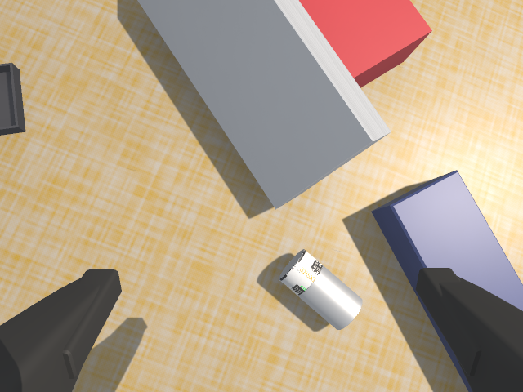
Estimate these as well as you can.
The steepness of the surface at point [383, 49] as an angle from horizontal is 0 deg.
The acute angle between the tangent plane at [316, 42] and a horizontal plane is 41 deg.
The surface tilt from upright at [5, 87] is 90 deg.
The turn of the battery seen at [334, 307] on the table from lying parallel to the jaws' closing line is 41 deg.
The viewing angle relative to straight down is 11 deg.
